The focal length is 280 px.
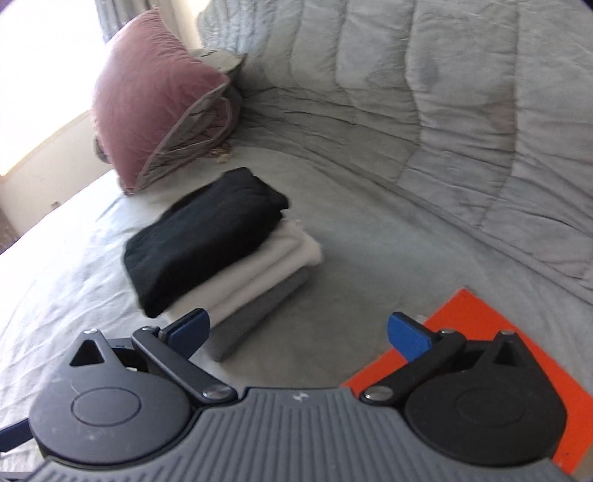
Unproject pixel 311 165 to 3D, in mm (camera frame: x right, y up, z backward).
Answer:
(23, 149, -495)

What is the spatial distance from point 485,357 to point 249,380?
0.22 meters

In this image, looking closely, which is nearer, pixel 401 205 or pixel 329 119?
pixel 401 205

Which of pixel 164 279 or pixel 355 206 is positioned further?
pixel 355 206

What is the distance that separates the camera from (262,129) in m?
0.74

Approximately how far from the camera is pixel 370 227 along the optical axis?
348 millimetres

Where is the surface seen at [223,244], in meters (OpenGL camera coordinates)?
(-0.067, 0.001, -0.240)

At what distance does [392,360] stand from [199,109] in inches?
29.25

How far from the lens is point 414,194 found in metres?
0.33

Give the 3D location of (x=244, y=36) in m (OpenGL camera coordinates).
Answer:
(-0.168, 0.650, -0.658)

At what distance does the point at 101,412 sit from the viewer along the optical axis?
0.132ft

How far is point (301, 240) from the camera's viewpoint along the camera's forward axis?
286 millimetres

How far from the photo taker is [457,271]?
258mm

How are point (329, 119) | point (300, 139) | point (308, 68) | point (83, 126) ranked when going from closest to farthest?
point (308, 68) < point (329, 119) < point (300, 139) < point (83, 126)

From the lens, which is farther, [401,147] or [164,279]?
[401,147]

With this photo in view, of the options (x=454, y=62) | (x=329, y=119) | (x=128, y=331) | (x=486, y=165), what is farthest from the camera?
(x=329, y=119)

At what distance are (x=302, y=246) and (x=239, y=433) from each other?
0.812 feet

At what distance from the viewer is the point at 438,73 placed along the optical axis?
0.754 ft

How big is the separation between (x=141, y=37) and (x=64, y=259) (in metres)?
0.68

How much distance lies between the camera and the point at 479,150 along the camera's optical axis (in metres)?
0.25

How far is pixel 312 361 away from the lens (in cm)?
23.8

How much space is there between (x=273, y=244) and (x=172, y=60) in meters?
0.56

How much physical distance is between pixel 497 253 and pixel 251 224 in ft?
0.86
